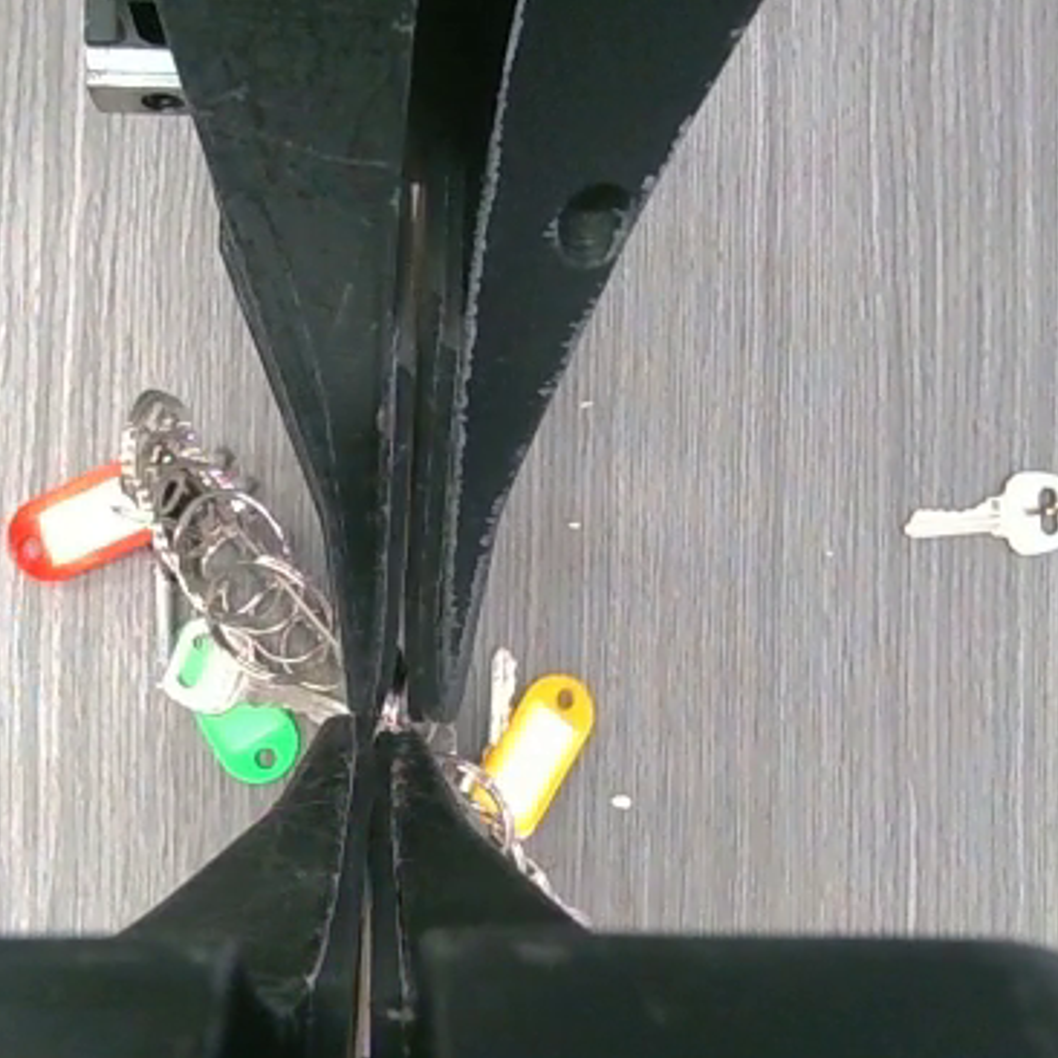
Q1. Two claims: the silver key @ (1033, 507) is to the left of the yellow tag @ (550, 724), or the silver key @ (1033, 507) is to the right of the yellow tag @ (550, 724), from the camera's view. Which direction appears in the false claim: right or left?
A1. Left.

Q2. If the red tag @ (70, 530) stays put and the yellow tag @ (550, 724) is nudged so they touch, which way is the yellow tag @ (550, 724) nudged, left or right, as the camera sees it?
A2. Left.

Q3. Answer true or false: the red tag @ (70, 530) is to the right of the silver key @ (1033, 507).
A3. False.

